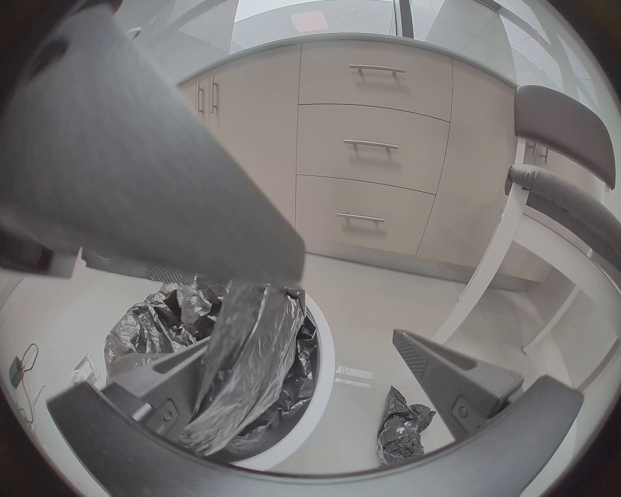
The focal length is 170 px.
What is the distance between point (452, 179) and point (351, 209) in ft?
1.110

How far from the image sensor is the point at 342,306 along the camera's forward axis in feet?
1.618

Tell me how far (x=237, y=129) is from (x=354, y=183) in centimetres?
45.8

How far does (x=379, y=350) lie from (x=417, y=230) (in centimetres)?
39.0

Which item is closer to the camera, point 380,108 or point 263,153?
point 380,108

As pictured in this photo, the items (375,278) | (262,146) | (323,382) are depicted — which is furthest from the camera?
(375,278)

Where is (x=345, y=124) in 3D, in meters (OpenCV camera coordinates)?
(0.099, -0.359, 0.410)

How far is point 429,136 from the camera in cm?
35.7

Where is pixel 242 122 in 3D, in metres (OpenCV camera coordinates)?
(-0.242, -0.443, 0.474)

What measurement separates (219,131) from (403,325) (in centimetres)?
91.8

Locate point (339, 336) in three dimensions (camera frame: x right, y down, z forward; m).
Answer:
(0.073, 0.227, 0.403)

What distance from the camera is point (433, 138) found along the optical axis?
1.164 ft

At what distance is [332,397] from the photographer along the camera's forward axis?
0.892ft

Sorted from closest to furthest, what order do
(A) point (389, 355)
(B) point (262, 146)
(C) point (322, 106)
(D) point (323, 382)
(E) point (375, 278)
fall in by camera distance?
(D) point (323, 382) → (A) point (389, 355) → (C) point (322, 106) → (B) point (262, 146) → (E) point (375, 278)

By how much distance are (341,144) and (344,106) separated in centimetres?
11.3

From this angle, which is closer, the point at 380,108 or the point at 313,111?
the point at 380,108

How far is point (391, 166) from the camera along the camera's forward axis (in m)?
0.433

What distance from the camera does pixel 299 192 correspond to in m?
0.556

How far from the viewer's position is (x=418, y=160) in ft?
1.315

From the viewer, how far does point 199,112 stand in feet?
1.569

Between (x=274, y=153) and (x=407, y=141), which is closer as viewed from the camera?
(x=407, y=141)

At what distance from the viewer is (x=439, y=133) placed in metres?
0.342

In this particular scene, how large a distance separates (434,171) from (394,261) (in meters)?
0.373
